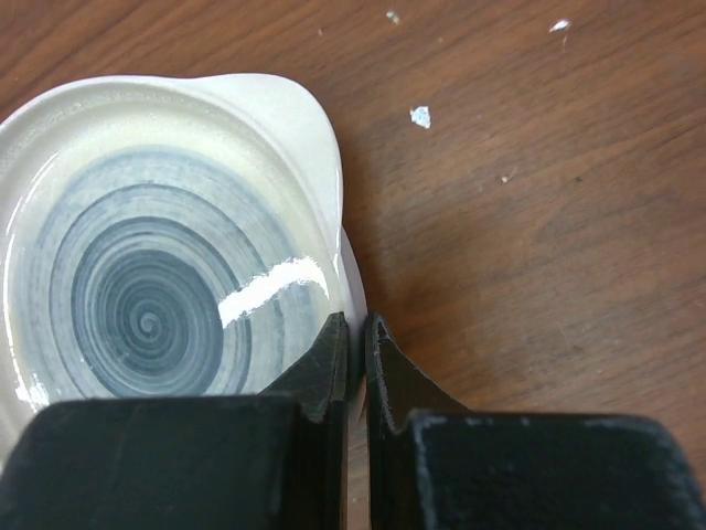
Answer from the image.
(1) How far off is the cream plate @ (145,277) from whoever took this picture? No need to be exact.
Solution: 178 millimetres
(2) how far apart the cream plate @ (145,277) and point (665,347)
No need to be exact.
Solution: 201 millimetres
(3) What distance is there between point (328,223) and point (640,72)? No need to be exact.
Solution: 120 millimetres
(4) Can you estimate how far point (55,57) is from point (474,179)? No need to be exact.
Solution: 191 millimetres
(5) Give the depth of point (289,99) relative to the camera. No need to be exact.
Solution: 143 millimetres
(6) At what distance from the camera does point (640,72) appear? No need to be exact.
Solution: 148 millimetres
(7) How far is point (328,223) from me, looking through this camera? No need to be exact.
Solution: 136 millimetres
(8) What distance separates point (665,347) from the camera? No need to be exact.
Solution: 153 millimetres
